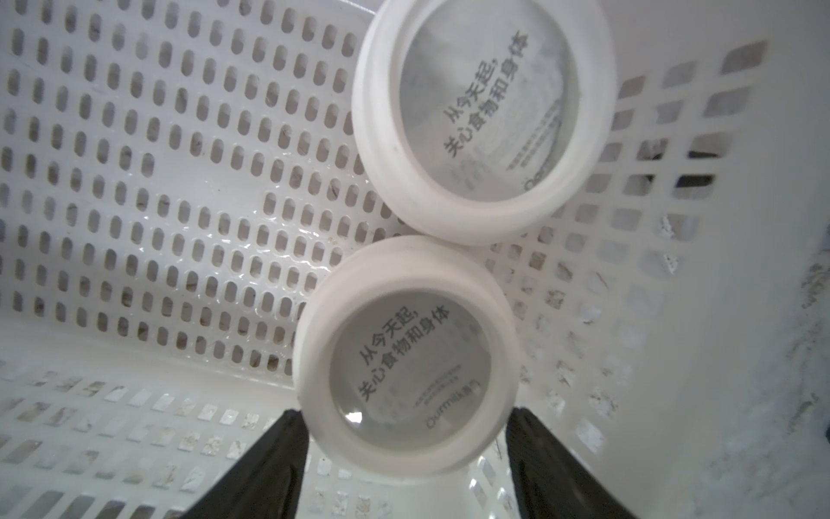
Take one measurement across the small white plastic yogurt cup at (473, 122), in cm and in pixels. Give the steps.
Physical size ≈ 6.4 cm
Endpoints: (353, 122), (610, 122)
Size in the image = 610 − 353 = 257 px
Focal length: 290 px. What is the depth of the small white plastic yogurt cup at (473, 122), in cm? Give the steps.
Depth = focal length × physical size ÷ size in the image = 290 × 6.4 ÷ 257 = 7.2 cm
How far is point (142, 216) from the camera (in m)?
0.142
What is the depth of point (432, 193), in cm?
7.3
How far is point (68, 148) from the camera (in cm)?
13.4
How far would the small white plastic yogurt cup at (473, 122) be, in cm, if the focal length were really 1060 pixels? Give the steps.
Depth = focal length × physical size ÷ size in the image = 1060 × 6.4 ÷ 257 = 26.4 cm
